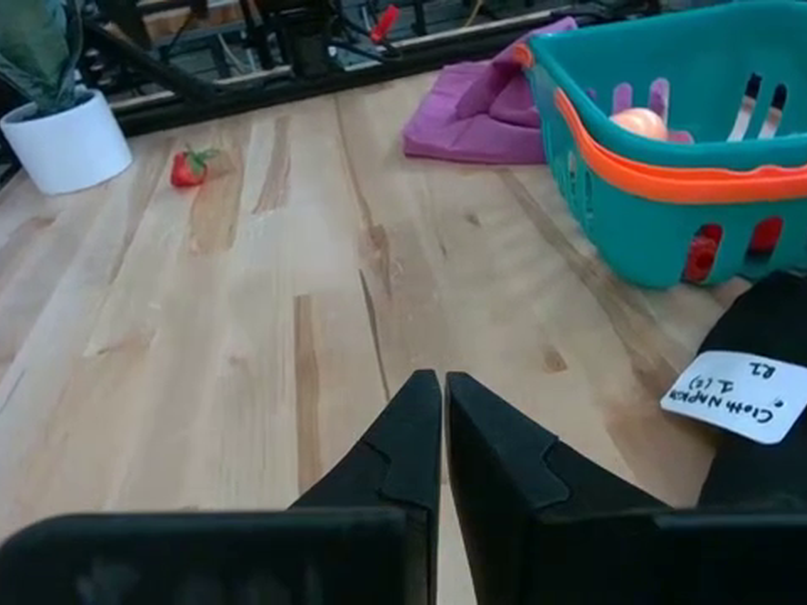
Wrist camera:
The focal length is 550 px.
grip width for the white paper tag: 4.7 centimeters
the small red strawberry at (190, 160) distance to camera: 51.1 centimeters
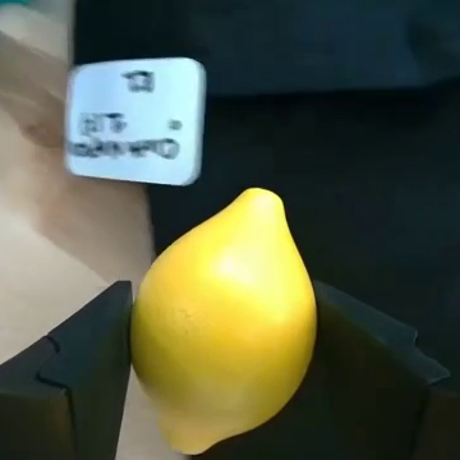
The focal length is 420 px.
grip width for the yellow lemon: 4.4 centimeters
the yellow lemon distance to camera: 8.4 centimeters
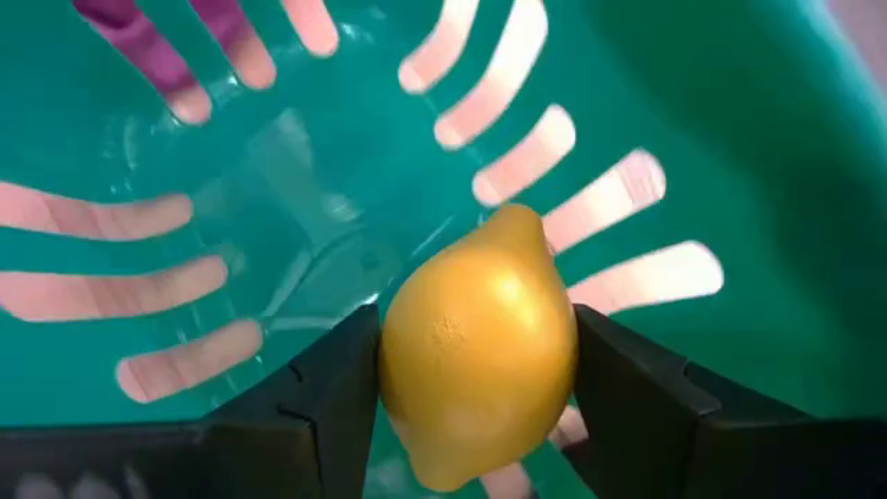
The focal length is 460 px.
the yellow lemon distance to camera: 8.6 centimeters
